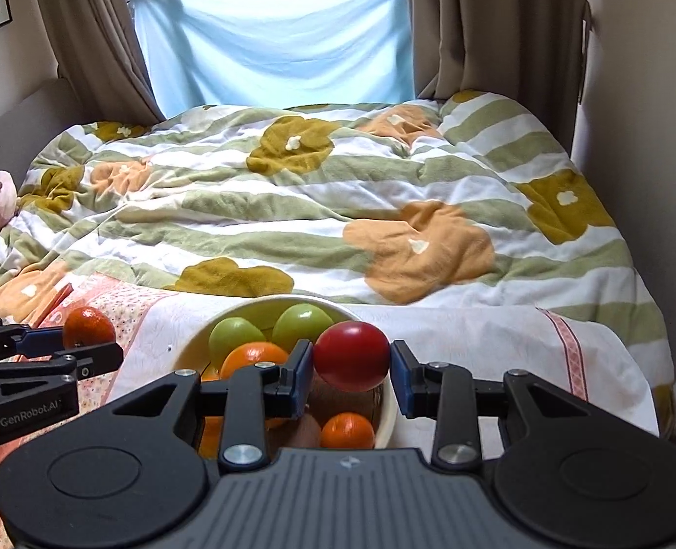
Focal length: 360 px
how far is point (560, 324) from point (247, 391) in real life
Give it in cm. 34.2
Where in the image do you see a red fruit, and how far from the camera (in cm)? (352, 356), 13.1 centimeters
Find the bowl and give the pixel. (246, 310)
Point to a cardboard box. No cardboard box in view
